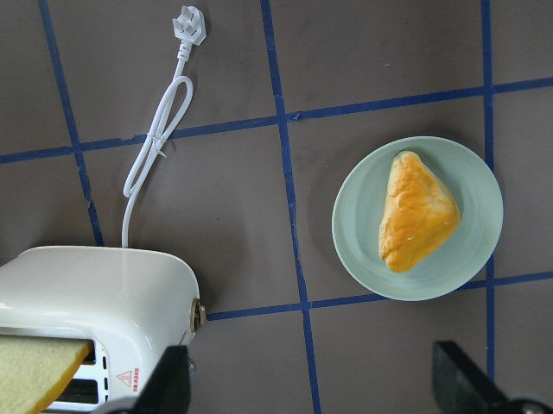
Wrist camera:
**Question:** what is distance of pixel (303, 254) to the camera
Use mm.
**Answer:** 502

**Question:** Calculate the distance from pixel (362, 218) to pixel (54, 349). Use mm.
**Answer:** 347

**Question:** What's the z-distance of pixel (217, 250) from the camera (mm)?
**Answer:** 501

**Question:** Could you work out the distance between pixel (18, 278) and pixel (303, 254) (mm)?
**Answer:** 310

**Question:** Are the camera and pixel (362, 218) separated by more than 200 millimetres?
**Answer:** Yes.

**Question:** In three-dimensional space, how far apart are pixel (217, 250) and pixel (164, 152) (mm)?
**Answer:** 136

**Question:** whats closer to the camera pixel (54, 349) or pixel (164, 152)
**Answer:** pixel (54, 349)

